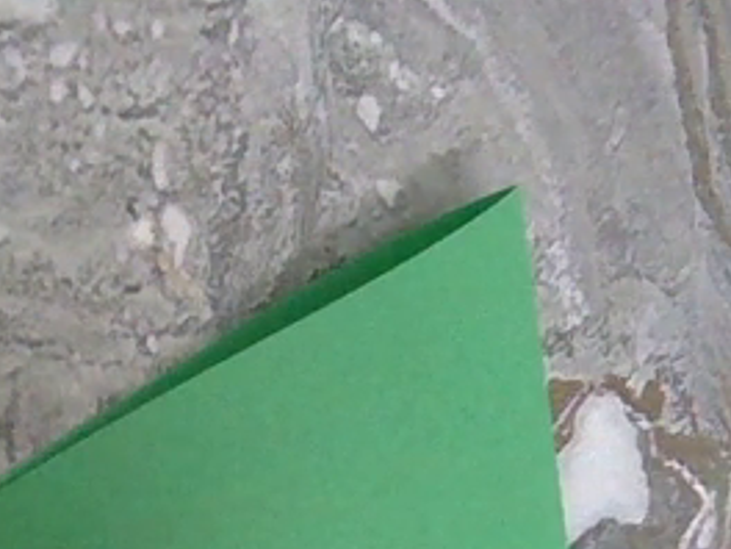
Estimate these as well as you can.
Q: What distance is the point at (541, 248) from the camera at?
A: 11.1cm
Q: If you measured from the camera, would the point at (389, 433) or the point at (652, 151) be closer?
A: The point at (389, 433)
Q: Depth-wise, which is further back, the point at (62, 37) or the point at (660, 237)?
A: The point at (660, 237)
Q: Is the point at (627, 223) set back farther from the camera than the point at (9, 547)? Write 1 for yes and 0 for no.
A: 1
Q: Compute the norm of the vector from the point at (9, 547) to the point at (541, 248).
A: 6.1cm
